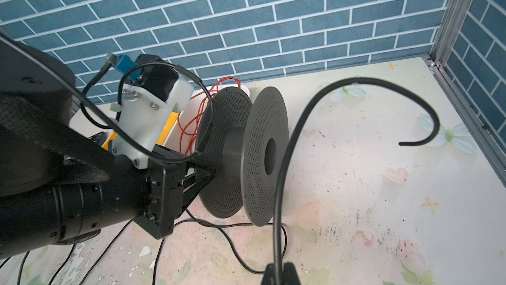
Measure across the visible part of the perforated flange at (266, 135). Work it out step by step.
True size ~ 15.9 cm
Opposite edges: (250, 220), (275, 88)
Apparent size = sqrt((275 - 250)**2 + (220 - 88)**2) = 134 px
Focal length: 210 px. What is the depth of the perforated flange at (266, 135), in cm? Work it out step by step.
Distance from the camera = focal length * true size / apparent size = 210 * 15.9 / 134 = 24.9 cm
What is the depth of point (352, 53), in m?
0.61
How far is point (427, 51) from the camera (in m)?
0.59
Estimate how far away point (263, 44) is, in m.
0.60
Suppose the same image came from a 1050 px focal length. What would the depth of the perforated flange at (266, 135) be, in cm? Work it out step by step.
Distance from the camera = focal length * true size / apparent size = 1050 * 15.9 / 134 = 124.6 cm
